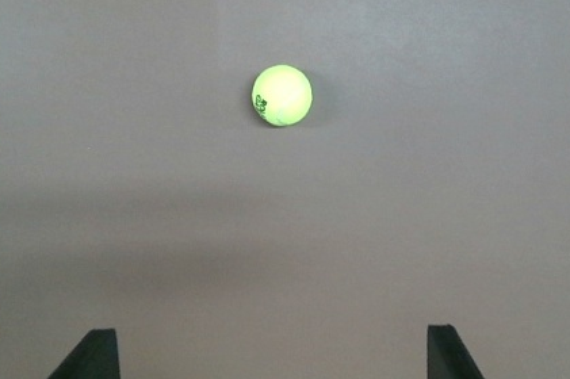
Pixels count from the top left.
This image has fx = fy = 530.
The breadth of the yellow-green felt tennis ball at (282, 96) is about 6.6 cm.
The scene depth at the yellow-green felt tennis ball at (282, 96) is 56.7 cm.
